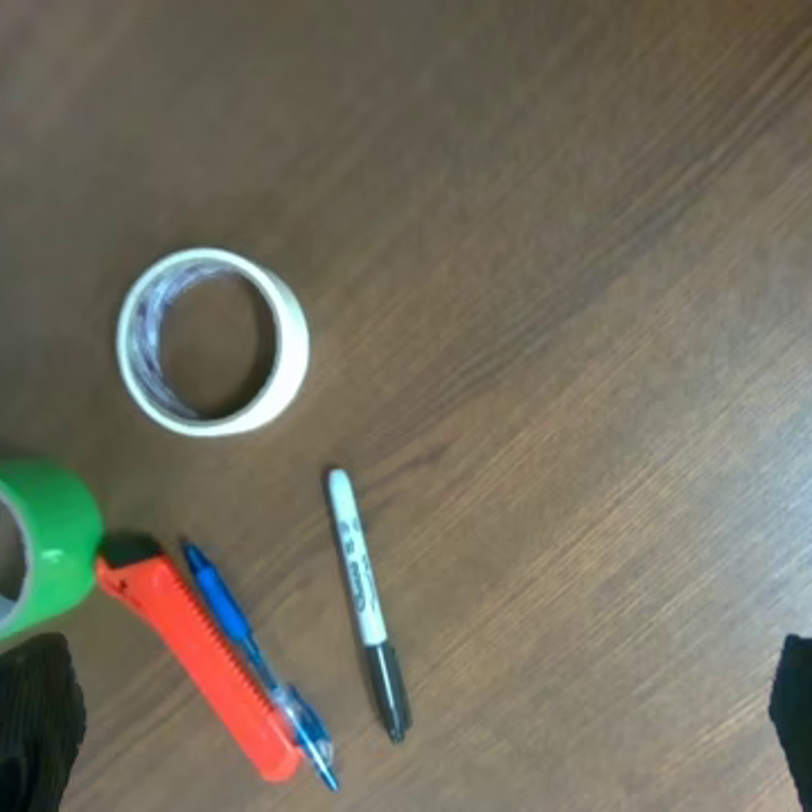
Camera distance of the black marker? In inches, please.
Around 14.1 inches.
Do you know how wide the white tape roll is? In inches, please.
Around 3.7 inches.
